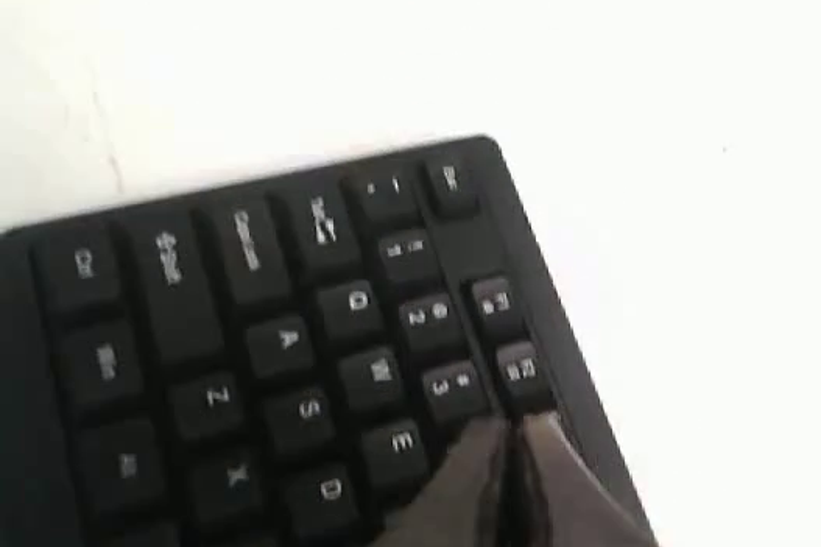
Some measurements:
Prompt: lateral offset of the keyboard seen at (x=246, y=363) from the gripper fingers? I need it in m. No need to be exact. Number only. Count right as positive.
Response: -0.06

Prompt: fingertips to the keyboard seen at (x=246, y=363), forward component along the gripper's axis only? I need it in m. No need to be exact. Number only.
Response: 0.07

